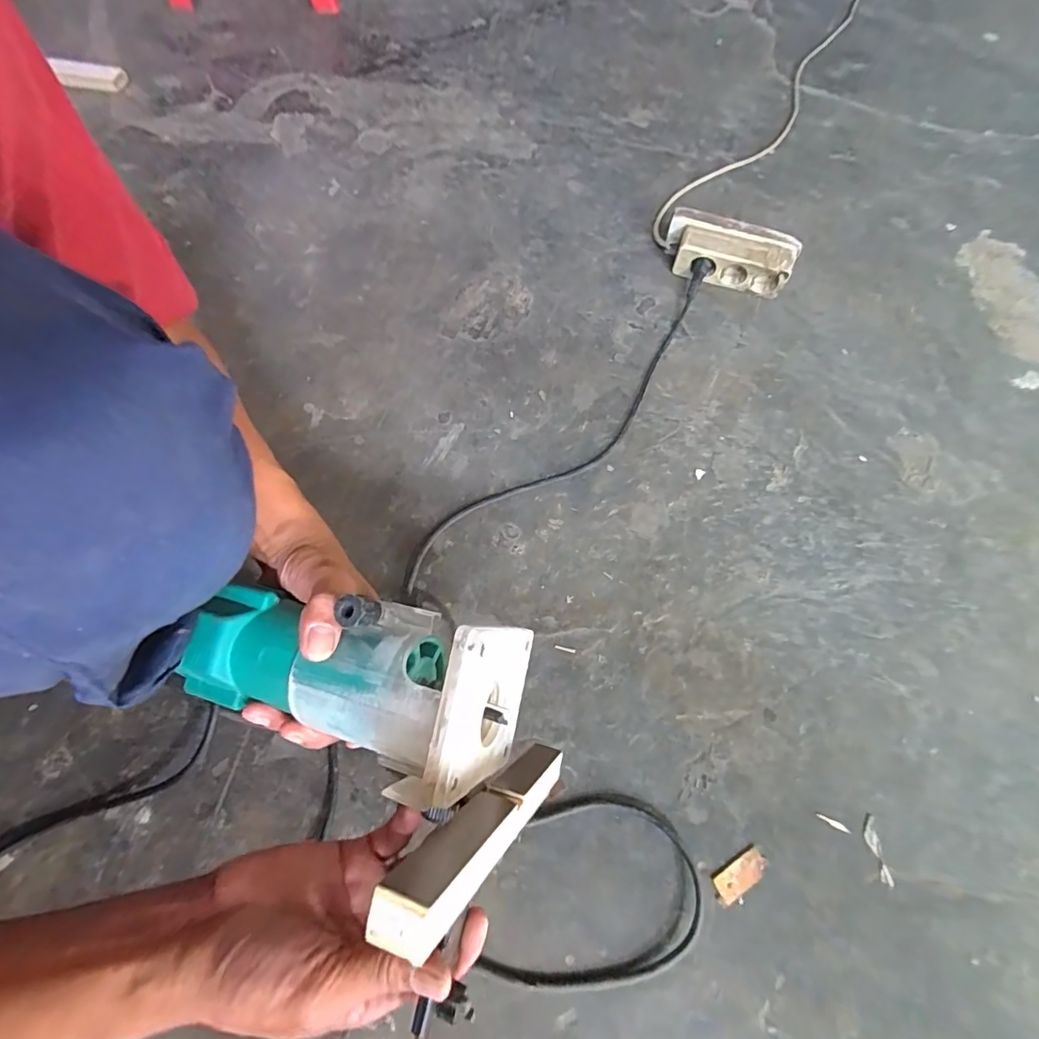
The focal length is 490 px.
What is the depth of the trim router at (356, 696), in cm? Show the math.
Edges: (177, 665), (515, 733)
Actual size ≈ 19.7 cm
Size in pixels = √((515 − 177)² + (733 − 665)²) = 345 px
Depth = focal length × actual size ÷ size in pixels = 490 × 19.7 ÷ 345 = 28.0 cm
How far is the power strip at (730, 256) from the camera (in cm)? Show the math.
Edges: (666, 235), (793, 268)
Actual size ≈ 19.1 cm
Size in pixels = √((793 − 666)² + (268 − 235)²) = 131 px
Depth = focal length × actual size ÷ size in pixels = 490 × 19.1 ÷ 131 = 71.4 cm
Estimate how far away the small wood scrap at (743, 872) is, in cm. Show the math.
Edges: (716, 896), (765, 857)
Actual size ≈ 5.4 cm
Size in pixels = √((765 − 716)² + (896 − 857)²) = 63 px
Depth = focal length × actual size ÷ size in pixels = 490 × 5.4 ÷ 63 = 42.0 cm
